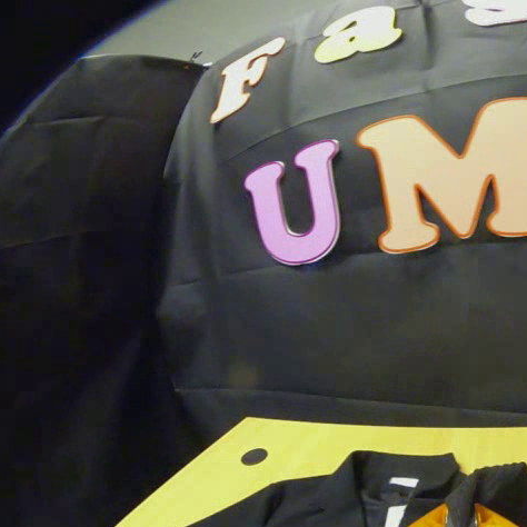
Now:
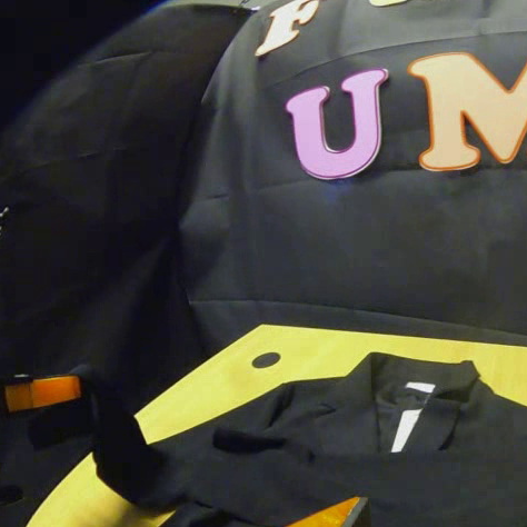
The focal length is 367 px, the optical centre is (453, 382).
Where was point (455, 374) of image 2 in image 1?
[435, 470]
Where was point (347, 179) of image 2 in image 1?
[312, 265]
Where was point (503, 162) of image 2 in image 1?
[463, 238]
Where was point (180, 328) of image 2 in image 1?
[171, 417]
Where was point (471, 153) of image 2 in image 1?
[430, 231]
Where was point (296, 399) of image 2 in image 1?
[286, 500]
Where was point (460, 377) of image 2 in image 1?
[440, 473]
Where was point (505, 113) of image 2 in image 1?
[459, 182]
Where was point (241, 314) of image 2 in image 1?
[228, 402]
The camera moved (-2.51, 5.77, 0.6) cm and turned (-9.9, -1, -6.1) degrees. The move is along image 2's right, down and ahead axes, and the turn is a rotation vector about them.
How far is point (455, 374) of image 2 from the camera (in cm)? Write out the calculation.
Same point in image 1: (435, 470)
Lens distortion: too large to triangulate
Depth by eye ≈ 50.4 cm
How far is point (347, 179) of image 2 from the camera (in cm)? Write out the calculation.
Same point in image 1: (312, 265)
Lens distortion: too large to triangulate
Depth by eye ≈ 67.4 cm
